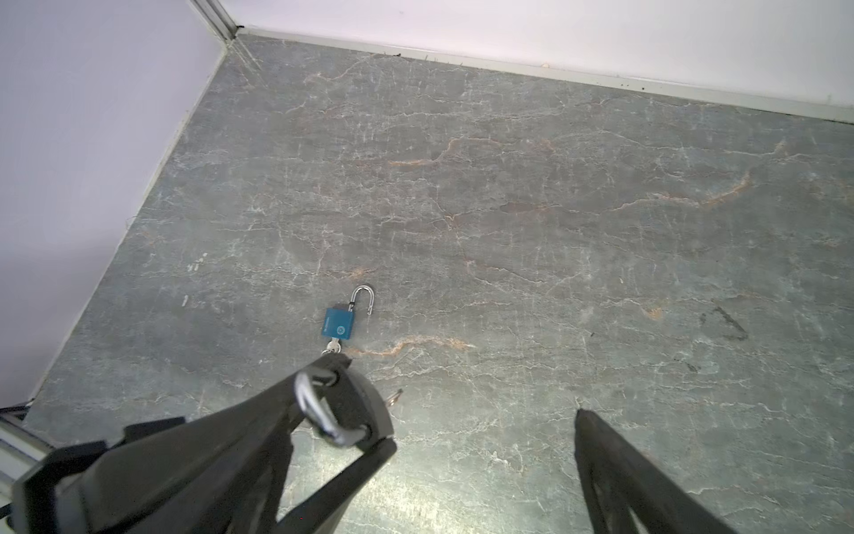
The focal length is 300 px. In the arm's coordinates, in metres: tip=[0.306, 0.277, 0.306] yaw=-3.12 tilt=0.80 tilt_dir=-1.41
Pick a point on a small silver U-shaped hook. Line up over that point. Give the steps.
Small silver U-shaped hook: at (363, 286)
Spot straight below the gripper: (462, 380)
Offset right in the image ~ -0.133 m
Offset up in the image ~ 0.115 m
Image right, in the arm's axes = (cos(yaw), sin(yaw)) = (cos(-3.12), sin(-3.12)) = (-1.000, -0.022)
Image up, in the arm's axes = (-sin(yaw), cos(yaw)) = (0.022, -1.000)
Move = offset right * image right + offset up * image up = -0.133 * (-1.000, -0.022) + 0.115 * (0.022, -1.000) = (0.136, -0.112) m
New position = tip + move = (0.306, 0.277) + (0.136, -0.112) = (0.442, 0.165) m
Length of the move = sqrt(0.136**2 + (-0.112)**2) = 0.176 m
Lined up to begin with (within 0.02 m)? 0.176 >= 0.02, so no
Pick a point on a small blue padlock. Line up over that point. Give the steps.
Small blue padlock: at (339, 317)
Spot straight below the gripper: (462, 380)
Offset right in the image ~ -0.160 m
Offset up in the image ~ 0.073 m
Image right, in the arm's axes = (cos(yaw), sin(yaw)) = (cos(-3.12), sin(-3.12)) = (-1.000, -0.022)
Image up, in the arm's axes = (-sin(yaw), cos(yaw)) = (0.022, -1.000)
Move = offset right * image right + offset up * image up = -0.160 * (-1.000, -0.022) + 0.073 * (0.022, -1.000) = (0.162, -0.069) m
New position = tip + move = (0.306, 0.277) + (0.162, -0.069) = (0.468, 0.208) m
Length of the move = sqrt(0.162**2 + (-0.069)**2) = 0.176 m
Lined up to begin with (within 0.02 m)? 0.176 >= 0.02, so no
